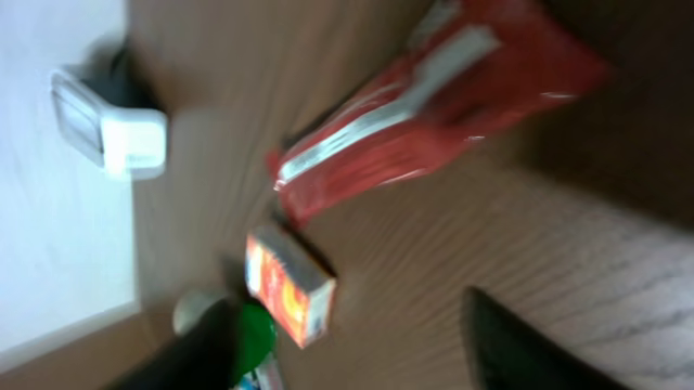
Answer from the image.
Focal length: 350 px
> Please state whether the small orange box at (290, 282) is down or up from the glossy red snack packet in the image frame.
Down
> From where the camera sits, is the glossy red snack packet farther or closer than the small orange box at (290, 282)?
Closer
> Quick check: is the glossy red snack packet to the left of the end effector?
No
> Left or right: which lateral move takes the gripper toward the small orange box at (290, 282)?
Left
